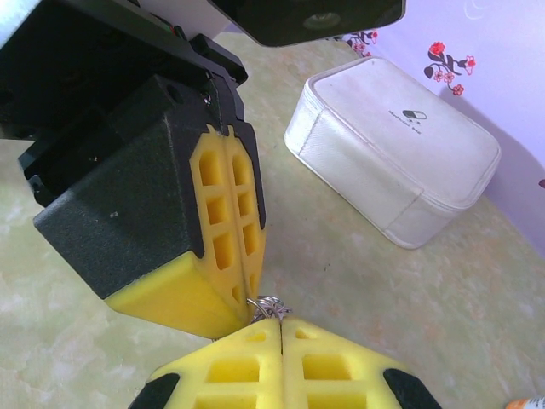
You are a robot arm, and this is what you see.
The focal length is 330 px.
(1) Sideways adjustment for the white case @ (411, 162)?
Solution: From here, 16.1 cm to the right.
(2) Would the white case remain out ahead of the end effector after it moves 20 cm forward?
Solution: Yes
